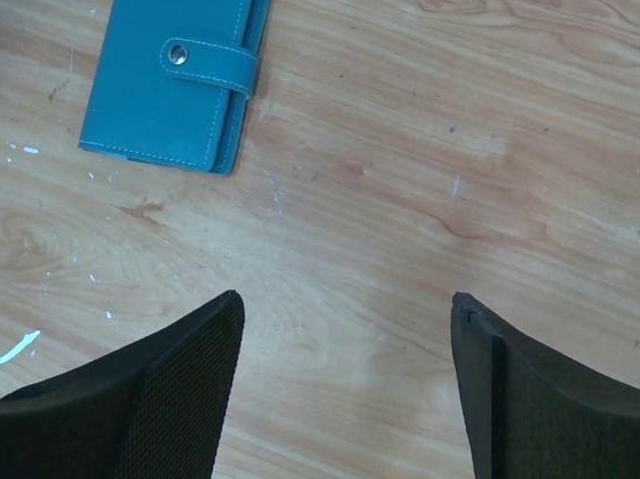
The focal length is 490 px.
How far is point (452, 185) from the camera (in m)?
0.24
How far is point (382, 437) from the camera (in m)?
0.24
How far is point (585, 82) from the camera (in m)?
0.24
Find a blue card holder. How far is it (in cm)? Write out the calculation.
Location: (187, 23)
Endpoints: (102, 46), (255, 81)
Span in the image = √((255 − 102)² + (81 − 46)²) = 157 px
Physical span ≈ 8.1 cm
Distance = focal length × physical span / span in the image = 490 × 8.1 / 157 = 25.3 cm
